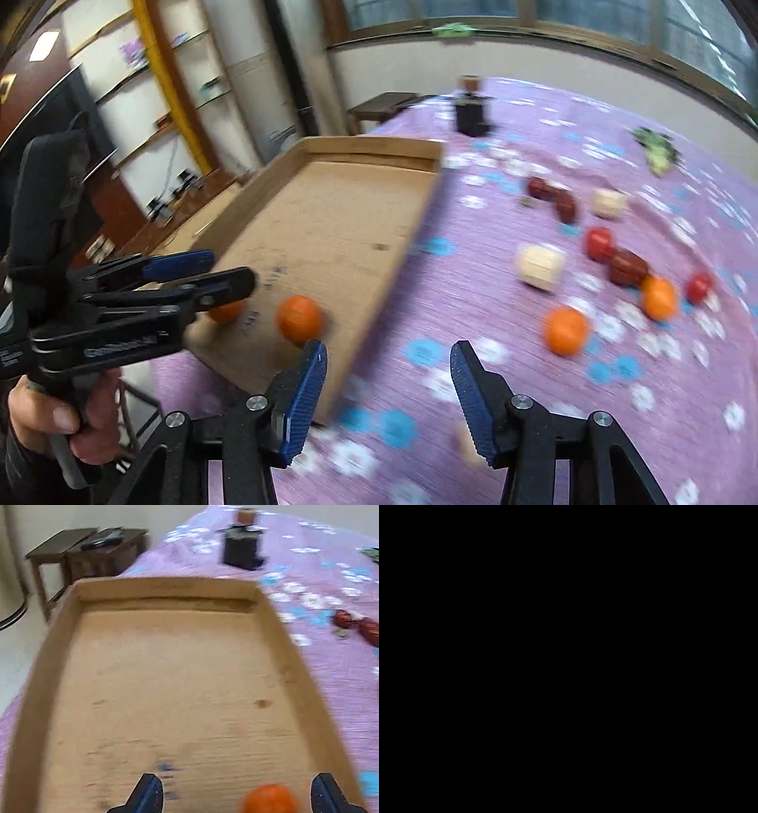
Question: How much deeper does the surface at (344, 603) sit in the image than the cardboard tray located at (28, 699), in inches? Reply in plain English.
Answer: The extra depth of the surface at (344, 603) over the cardboard tray located at (28, 699) is 6.7 inches.

Question: What distance separates the surface at (17, 630) from the camera, in inches? Reply in plain English.
Answer: In this image, the depth of the surface at (17, 630) is roughly 64.3 inches.

Question: Checking: how far is the surface at (83, 513) from my camera right now, in inches? Reply in plain English.
Answer: Along the camera's viewing axis, the surface at (83, 513) is 58.3 inches out.

Question: Quick check: how far is the cardboard tray located at (28, 699) from the surface at (357, 509), in inches? Reply in plain English.
Answer: The distance from the cardboard tray located at (28, 699) to the surface at (357, 509) is 57.2 inches.

Question: What's farther from the viewpoint: the surface at (357, 509) or the surface at (147, 540)? Reply in plain English.
Answer: Of the two, the surface at (357, 509) and the surface at (147, 540), the farther is the surface at (147, 540).

Question: Range to the surface at (197, 759), in inches? Reply in plain English.
Answer: Along the camera's viewing axis, the surface at (197, 759) is 7.5 inches out.

Question: Determine the distance from the surface at (197, 759) to the surface at (147, 540). Report lengths in inches. Reply in plain English.
Answer: The distance from the surface at (197, 759) to the surface at (147, 540) is 59.7 inches.

Question: I want to know how far the surface at (88, 735) is from the camera. Report lengths in inches. Reply in plain English.
Answer: Judging by eye, the surface at (88, 735) is 7.9 inches from the camera.

